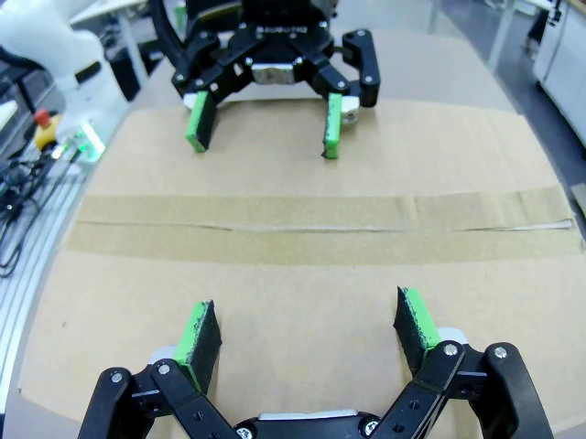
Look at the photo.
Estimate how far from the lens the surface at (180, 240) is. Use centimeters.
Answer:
About 18.2 cm from the camera.
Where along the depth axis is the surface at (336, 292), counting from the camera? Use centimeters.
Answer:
About 15.9 cm from the camera.
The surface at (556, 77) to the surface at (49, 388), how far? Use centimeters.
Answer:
255.5 cm
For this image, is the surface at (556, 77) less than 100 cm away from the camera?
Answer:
No.
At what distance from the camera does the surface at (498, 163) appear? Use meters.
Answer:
Roughly 0.202 m.
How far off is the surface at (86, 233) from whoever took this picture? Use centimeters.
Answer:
Depth: 19.1 cm.
